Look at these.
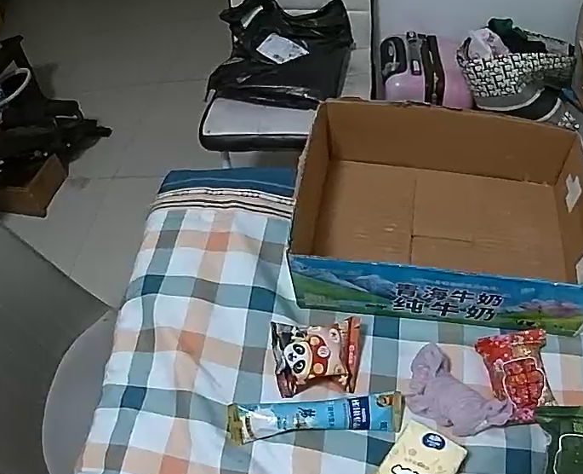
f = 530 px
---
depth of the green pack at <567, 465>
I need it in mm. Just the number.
429

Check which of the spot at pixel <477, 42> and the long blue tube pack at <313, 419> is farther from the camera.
spot at pixel <477, 42>

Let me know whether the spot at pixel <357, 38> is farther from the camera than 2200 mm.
nope

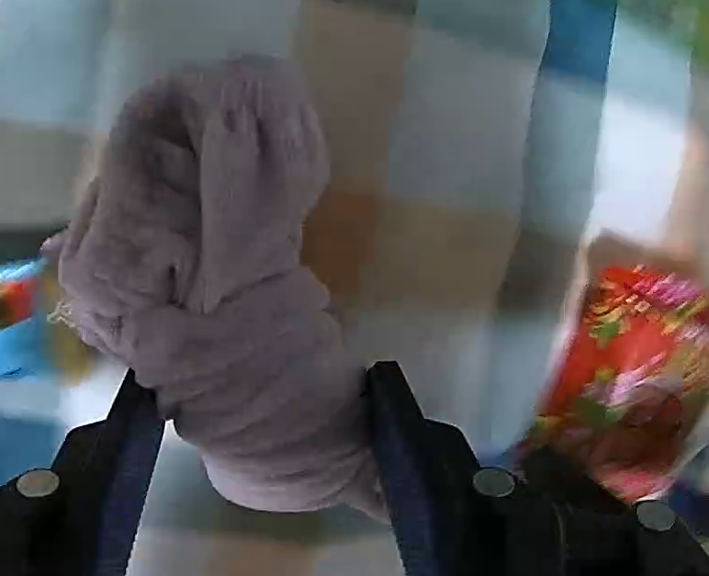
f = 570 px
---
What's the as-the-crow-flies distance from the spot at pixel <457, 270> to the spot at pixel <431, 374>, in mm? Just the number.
38

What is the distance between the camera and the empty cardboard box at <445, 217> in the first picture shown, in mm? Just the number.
685

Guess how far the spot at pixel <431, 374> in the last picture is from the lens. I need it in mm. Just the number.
199

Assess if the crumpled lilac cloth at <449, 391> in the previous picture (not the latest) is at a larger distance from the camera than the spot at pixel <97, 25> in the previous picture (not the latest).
nope

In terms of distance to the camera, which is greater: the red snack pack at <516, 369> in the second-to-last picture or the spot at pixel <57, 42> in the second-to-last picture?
spot at pixel <57, 42> in the second-to-last picture

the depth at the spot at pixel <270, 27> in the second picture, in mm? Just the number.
155

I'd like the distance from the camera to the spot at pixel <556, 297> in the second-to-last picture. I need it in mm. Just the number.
503

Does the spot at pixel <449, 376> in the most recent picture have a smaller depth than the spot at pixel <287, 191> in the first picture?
yep

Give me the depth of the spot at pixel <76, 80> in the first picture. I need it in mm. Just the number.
2571

